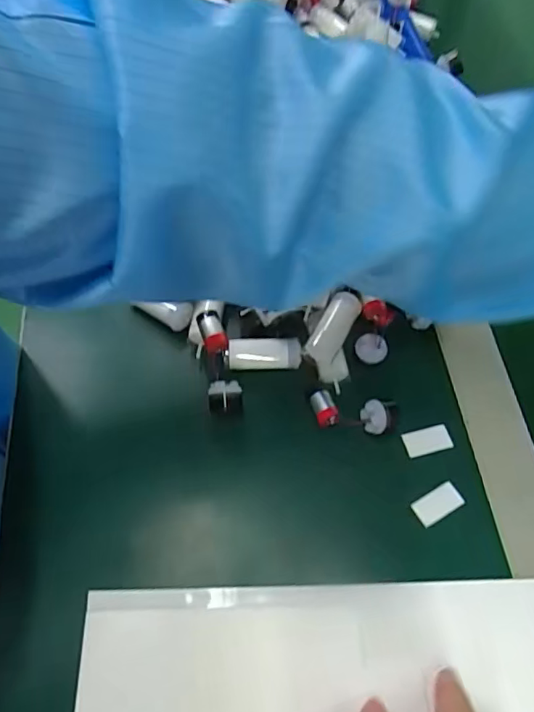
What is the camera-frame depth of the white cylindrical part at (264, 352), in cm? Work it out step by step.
Opposite edges: (228, 355), (301, 353)
Real size across the line of sight ≈ 5.0 cm
Size in the image = √((301 - 228)² + (355 - 353)²) = 73 px
Focal length ≈ 540 px
Distance = focal length × real size / size in the image = 540 × 5.0 / 73 = 37.0 cm
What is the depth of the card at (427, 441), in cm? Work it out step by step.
Opposite edges: (404, 447), (450, 435)
Real size across the line of sight ≈ 3.0 cm
Size in the image = √((450 - 404)² + (447 - 435)²) = 48 px
Distance = focal length × real size / size in the image = 540 × 3.0 / 48 = 33.8 cm
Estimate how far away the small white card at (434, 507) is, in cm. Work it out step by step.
Opposite edges: (417, 518), (458, 491)
Real size across the line of sight ≈ 3.0 cm
Size in the image = √((458 - 417)² + (518 - 491)²) = 49 px
Distance = focal length × real size / size in the image = 540 × 3.0 / 49 = 33.1 cm
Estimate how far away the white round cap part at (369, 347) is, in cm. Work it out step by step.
Opposite edges: (354, 348), (388, 348)
Real size across the line of sight ≈ 2.3 cm
Size in the image = 388 - 354 = 34 px
Distance = focal length × real size / size in the image = 540 × 2.3 / 34 = 36.5 cm
